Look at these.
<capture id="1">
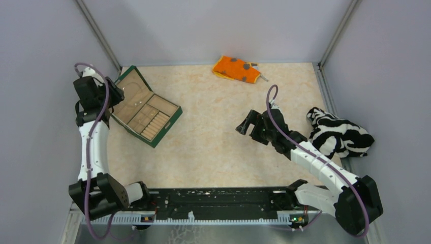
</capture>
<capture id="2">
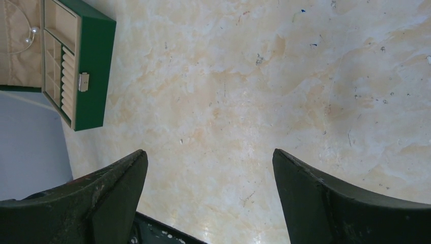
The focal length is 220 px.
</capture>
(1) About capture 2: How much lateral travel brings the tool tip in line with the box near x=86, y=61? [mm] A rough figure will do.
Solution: left: 225
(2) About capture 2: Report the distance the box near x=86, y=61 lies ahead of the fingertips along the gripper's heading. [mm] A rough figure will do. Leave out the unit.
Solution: 255
